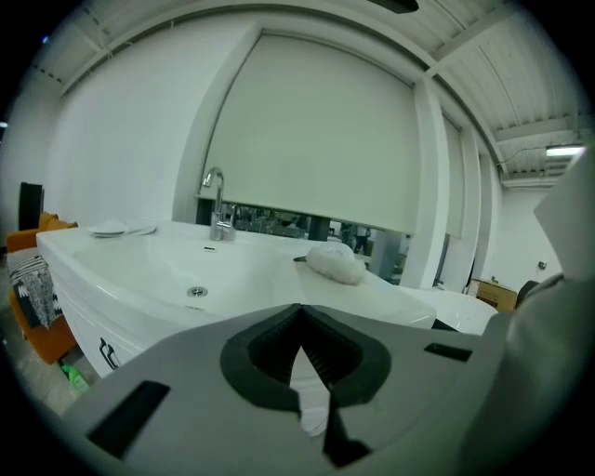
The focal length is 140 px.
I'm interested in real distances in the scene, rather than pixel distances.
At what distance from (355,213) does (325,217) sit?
0.202 metres

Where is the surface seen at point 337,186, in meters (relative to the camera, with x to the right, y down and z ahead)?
(0.237, -0.303, 0.803)

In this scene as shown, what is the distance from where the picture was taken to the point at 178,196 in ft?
1.758

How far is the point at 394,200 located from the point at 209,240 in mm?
1144

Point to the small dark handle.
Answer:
(106, 353)

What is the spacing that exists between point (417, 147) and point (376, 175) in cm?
59.9

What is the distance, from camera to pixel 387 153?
32.39 inches

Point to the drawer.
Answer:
(89, 324)

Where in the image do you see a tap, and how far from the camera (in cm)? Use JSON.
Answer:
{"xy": [217, 200], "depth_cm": 48.2}

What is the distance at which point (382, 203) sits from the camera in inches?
34.18

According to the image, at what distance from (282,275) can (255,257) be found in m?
0.156

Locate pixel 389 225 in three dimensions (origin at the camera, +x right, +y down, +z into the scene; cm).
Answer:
(64.8, -7.9, 90.3)

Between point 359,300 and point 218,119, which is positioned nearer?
point 359,300

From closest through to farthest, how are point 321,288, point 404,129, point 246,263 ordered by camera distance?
1. point 321,288
2. point 246,263
3. point 404,129

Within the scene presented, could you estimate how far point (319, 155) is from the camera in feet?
2.484

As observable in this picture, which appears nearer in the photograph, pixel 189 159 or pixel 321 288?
pixel 321 288

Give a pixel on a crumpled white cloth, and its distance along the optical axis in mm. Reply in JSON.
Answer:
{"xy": [336, 263], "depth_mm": 350}

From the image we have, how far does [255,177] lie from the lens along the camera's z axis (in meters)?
0.724

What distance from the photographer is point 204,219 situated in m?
0.800

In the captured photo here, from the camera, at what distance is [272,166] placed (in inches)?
28.71

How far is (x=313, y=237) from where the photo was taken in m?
0.962
